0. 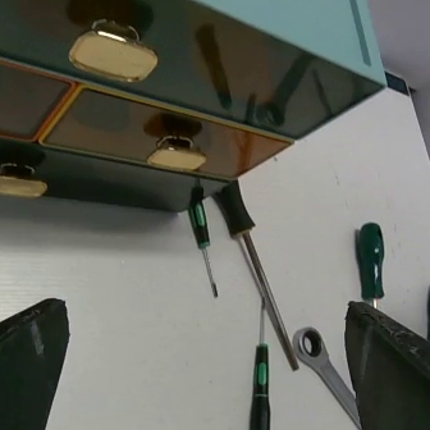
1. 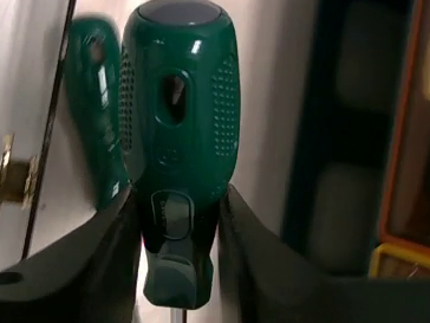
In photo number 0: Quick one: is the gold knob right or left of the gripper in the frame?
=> Left.
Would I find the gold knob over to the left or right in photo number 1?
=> Left.
